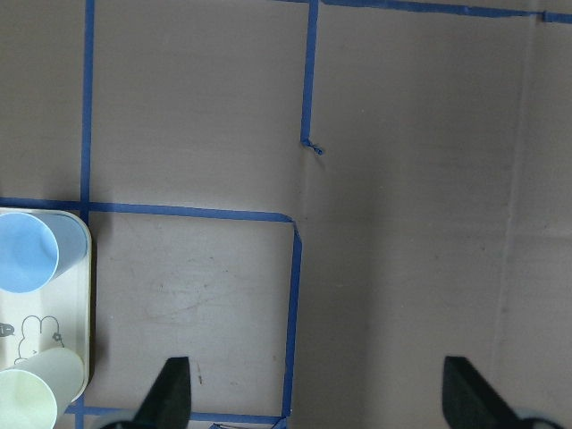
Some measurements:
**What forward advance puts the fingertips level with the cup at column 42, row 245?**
The cup at column 42, row 245 is 30.3 centimetres ahead.

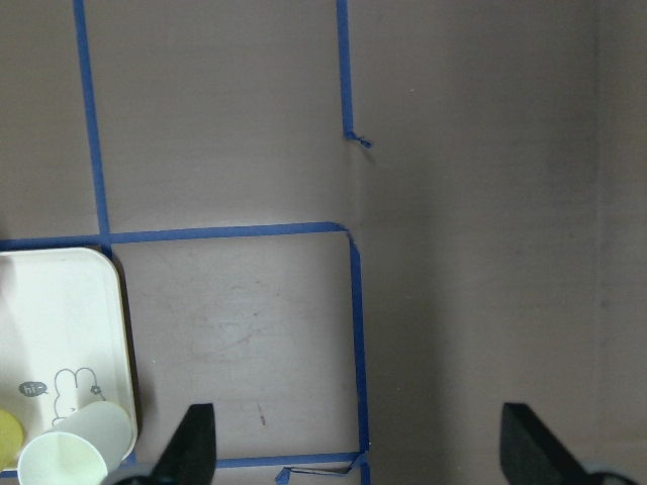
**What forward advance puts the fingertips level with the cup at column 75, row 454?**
The cup at column 75, row 454 is 28.4 centimetres ahead.

